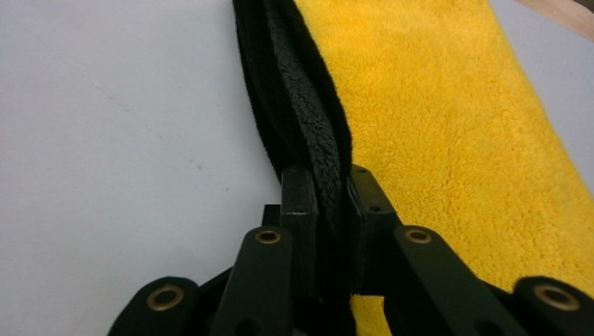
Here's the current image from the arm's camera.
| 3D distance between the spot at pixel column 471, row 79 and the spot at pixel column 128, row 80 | 18 cm |
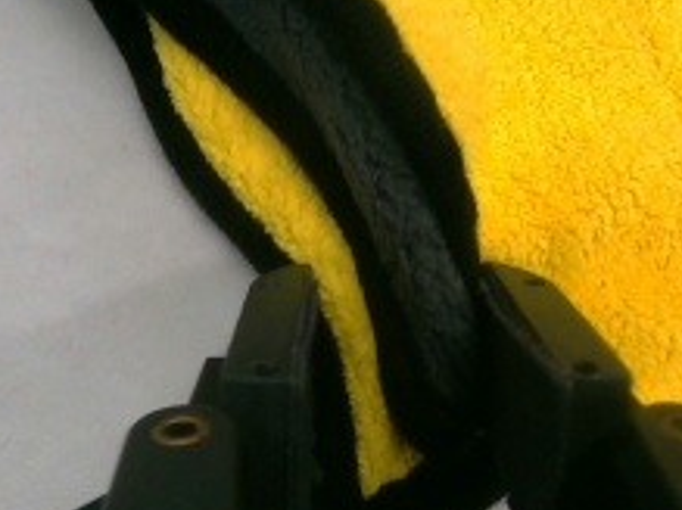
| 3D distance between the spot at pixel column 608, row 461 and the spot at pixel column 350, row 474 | 4 cm |
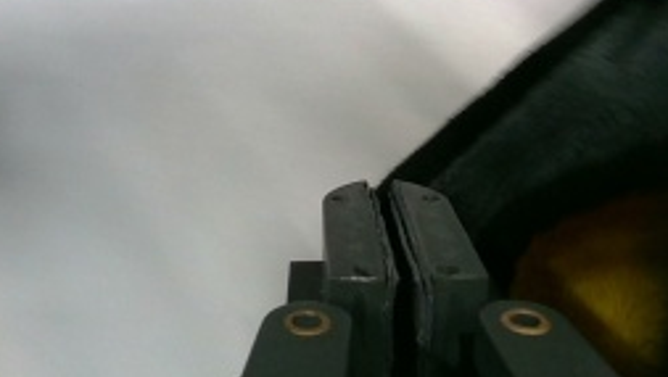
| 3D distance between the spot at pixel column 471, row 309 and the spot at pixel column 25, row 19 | 20 cm |
